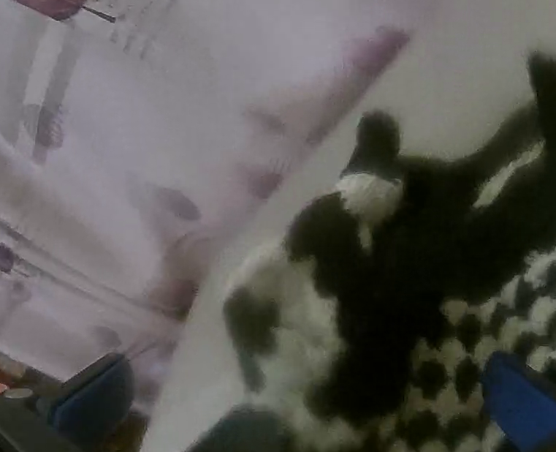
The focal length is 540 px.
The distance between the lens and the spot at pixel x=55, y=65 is 63.6 centimeters.
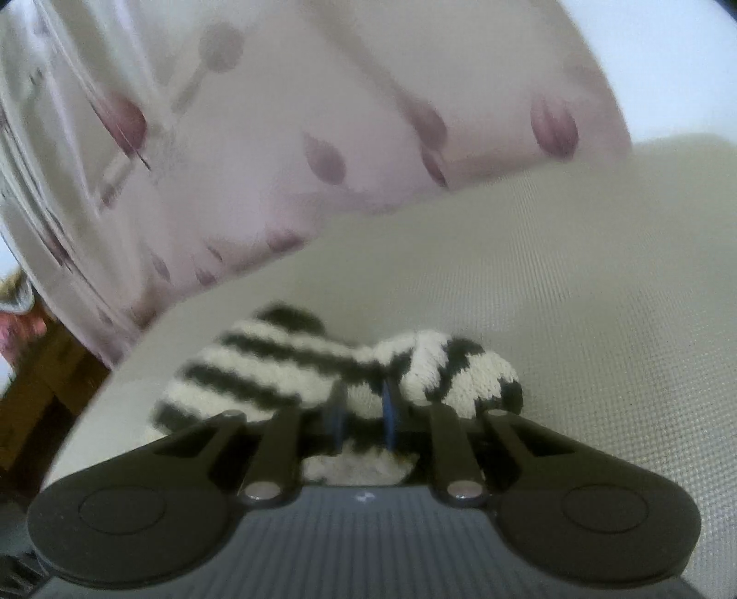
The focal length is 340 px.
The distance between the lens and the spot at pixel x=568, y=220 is 30.8 centimeters.
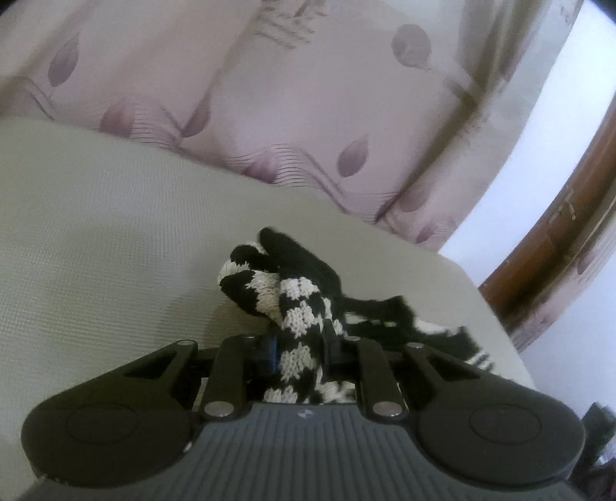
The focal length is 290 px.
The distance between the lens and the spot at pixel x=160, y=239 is 26.4 centimeters.
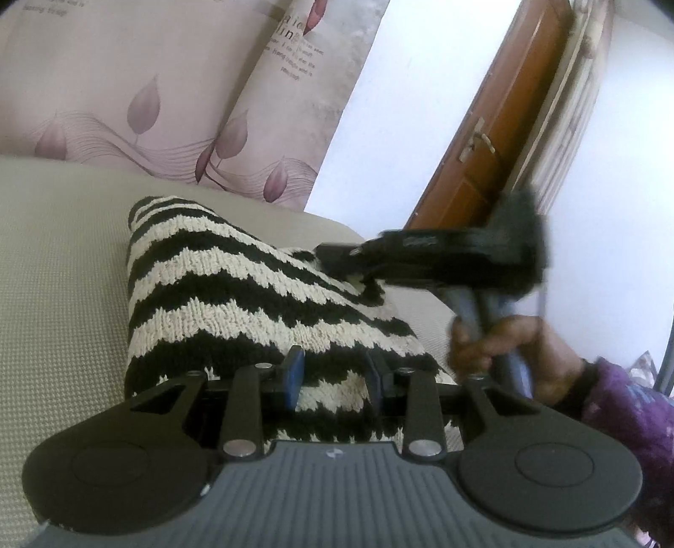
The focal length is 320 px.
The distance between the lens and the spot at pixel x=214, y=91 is 42.6 centimeters.
